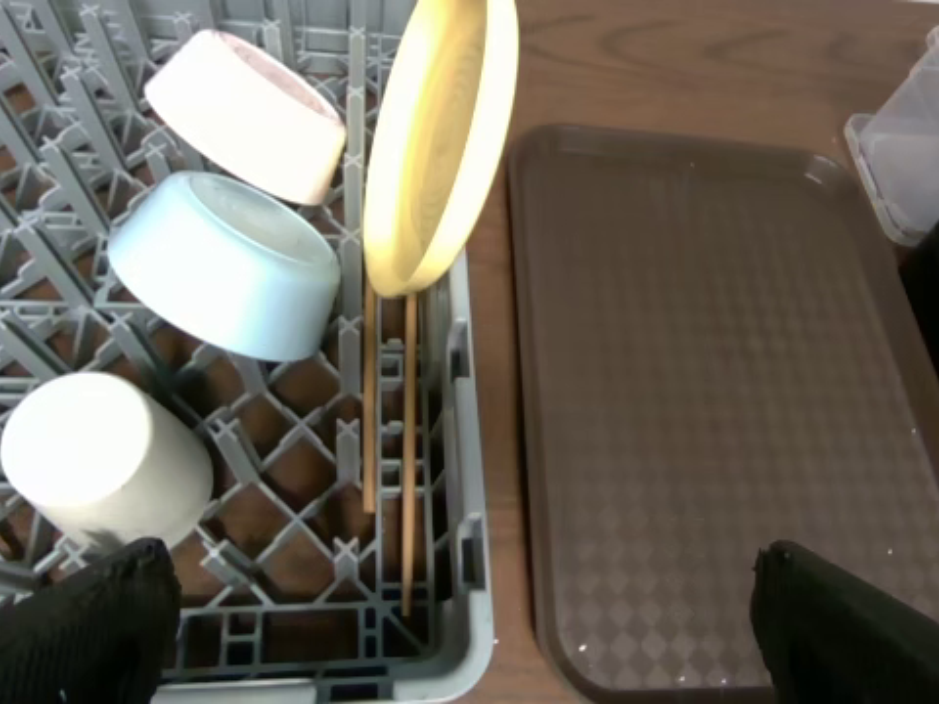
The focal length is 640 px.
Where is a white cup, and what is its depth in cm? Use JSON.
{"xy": [104, 460], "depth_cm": 25.5}
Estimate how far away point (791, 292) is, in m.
0.47
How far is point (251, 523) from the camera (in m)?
0.35
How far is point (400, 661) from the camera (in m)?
0.32
